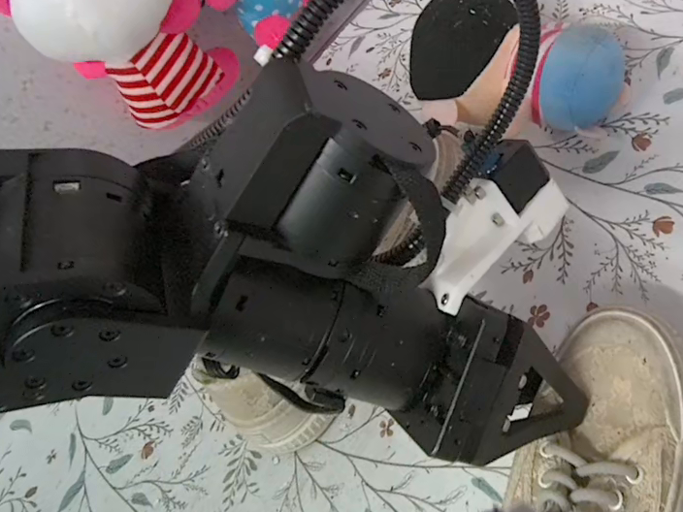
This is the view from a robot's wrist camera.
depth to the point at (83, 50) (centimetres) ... 62.9
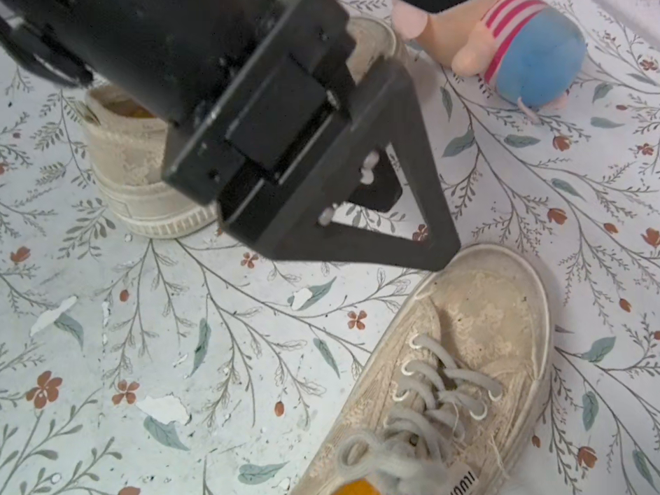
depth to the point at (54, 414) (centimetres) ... 30.8
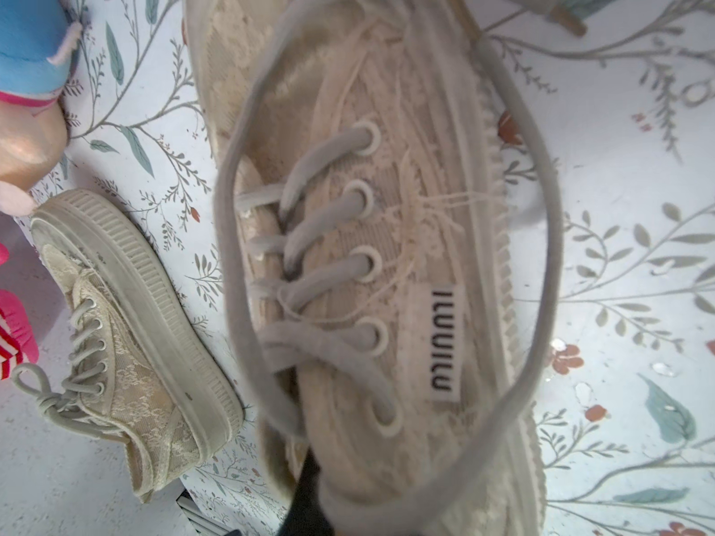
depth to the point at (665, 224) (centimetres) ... 10.3
